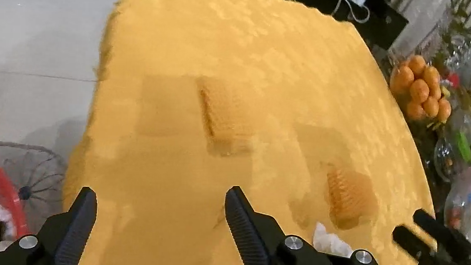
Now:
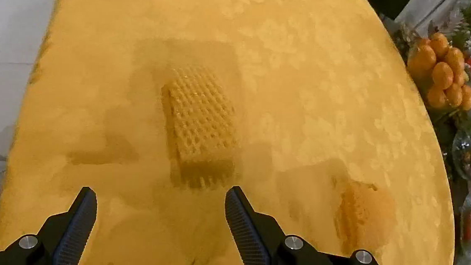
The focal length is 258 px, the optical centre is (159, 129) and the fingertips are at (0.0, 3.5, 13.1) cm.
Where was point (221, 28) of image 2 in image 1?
[237, 52]
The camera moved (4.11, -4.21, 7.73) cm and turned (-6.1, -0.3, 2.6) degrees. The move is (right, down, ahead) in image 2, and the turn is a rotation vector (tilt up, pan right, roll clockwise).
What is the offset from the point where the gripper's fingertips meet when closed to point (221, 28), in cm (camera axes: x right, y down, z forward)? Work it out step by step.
Same point in image 1: (237, 52)
Lens distortion: too large to triangulate
Depth ≈ 25.8 cm
Right of the camera ≈ 6.8 cm
Down from the camera ≈ -10.9 cm
Offset = (right, down, depth) − fingertips = (6.8, -10.9, 25.8) − (0.0, 3.5, 13.1) = (6.8, -14.4, 12.7) cm
Would closing now pinch that exact spot? no
